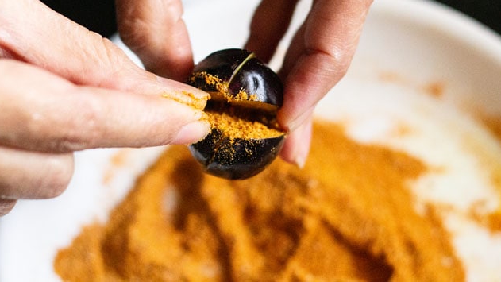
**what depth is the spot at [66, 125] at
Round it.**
11 inches

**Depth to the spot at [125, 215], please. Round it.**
17 inches

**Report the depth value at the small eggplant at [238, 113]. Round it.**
14 inches

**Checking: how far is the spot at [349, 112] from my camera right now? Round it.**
18 inches

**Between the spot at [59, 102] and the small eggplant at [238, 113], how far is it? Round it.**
4 inches

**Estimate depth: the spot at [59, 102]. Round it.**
10 inches

